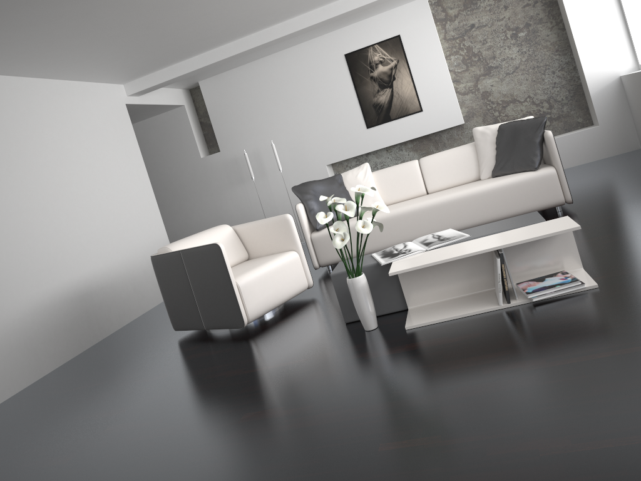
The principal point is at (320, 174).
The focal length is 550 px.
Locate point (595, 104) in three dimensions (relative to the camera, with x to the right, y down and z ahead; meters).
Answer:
(3.21, -0.82, 6.42)

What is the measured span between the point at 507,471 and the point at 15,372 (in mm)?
3845

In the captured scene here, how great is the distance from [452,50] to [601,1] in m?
1.74

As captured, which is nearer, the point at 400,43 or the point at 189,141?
the point at 400,43

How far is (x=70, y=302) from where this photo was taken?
189 inches

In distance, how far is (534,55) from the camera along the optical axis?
22.3 feet

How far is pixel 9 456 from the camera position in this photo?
285 cm

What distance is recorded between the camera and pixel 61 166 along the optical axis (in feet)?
16.9

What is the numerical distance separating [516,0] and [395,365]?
221 inches

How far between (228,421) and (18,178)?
3244mm

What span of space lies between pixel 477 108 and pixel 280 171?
2.73 m

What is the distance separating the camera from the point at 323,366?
9.03 ft

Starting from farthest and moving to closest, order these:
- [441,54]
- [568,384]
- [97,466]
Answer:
[441,54]
[97,466]
[568,384]

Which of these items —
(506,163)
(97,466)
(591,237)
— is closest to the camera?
(97,466)

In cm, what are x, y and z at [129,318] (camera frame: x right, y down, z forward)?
(-189, 143, 546)

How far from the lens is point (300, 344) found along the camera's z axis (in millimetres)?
3208

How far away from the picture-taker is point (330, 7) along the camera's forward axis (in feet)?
18.9

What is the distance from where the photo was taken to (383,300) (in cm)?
325

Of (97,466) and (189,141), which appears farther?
(189,141)

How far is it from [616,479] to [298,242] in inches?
118

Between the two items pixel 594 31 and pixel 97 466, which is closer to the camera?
pixel 97 466

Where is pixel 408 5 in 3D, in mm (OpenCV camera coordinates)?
(1091, -2087, 6836)

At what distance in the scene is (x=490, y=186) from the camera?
452 centimetres
